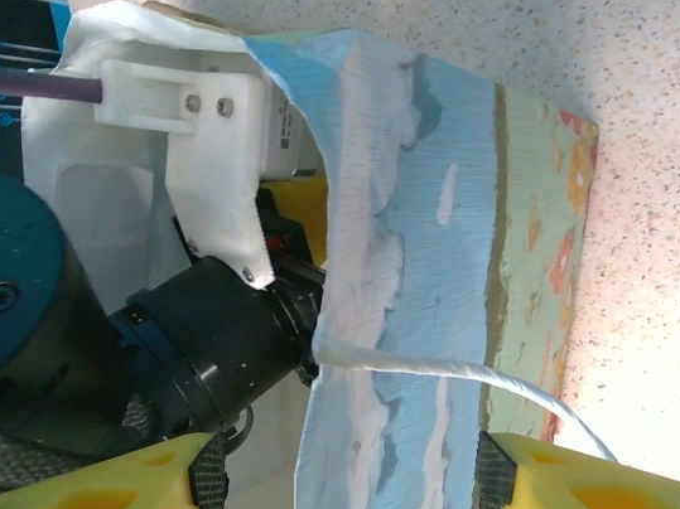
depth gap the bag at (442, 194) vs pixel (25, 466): 0.06 metres
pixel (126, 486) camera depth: 0.07 metres
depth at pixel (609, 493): 0.07 metres
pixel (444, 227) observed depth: 0.16 metres
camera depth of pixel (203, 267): 0.18 metres
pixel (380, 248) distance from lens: 0.14 metres
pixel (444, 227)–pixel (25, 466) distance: 0.13 metres
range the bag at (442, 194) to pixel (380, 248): 0.04 metres
